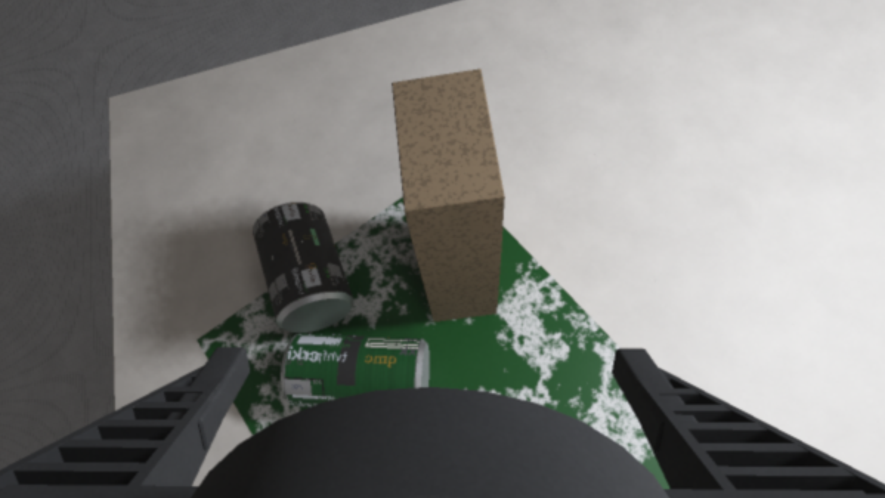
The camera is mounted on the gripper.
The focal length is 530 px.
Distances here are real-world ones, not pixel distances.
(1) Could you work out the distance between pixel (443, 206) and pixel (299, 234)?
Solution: 21.0 cm
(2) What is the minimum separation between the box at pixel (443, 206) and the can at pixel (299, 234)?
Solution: 7.2 cm
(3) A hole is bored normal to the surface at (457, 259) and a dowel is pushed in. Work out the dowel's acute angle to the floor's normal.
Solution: 90 degrees
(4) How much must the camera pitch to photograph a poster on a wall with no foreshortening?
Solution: 63 degrees
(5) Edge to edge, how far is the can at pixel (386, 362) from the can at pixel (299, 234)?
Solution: 1.1 cm
